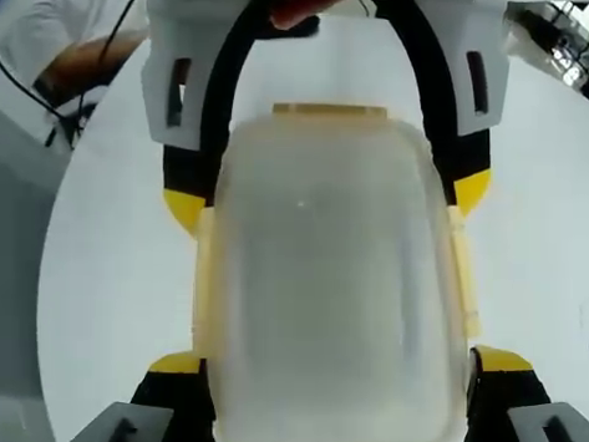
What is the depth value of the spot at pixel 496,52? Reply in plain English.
From the viewpoint of this photo, the spot at pixel 496,52 is 5.2 centimetres away.
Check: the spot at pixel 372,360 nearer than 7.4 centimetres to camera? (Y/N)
N
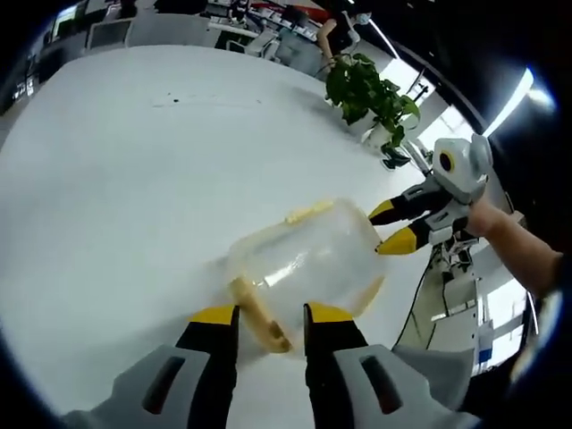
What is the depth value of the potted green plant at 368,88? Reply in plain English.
From the viewpoint of this photo, the potted green plant at 368,88 is 42.8 centimetres away.
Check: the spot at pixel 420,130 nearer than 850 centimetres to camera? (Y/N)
Y
